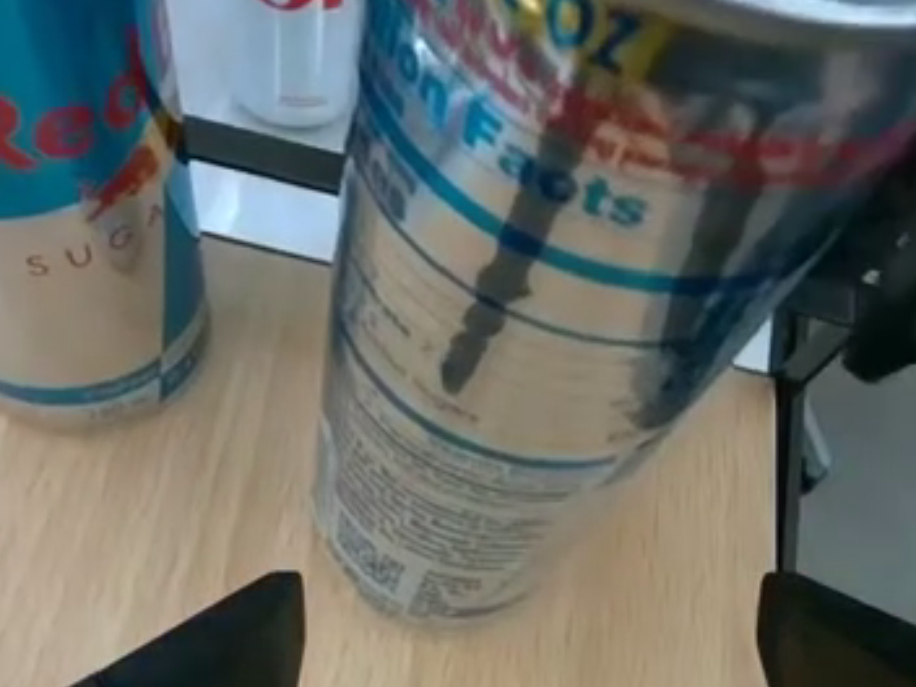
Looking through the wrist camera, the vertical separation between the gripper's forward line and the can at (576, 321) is 1.6 in up.
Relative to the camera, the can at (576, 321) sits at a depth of 3.2 in.
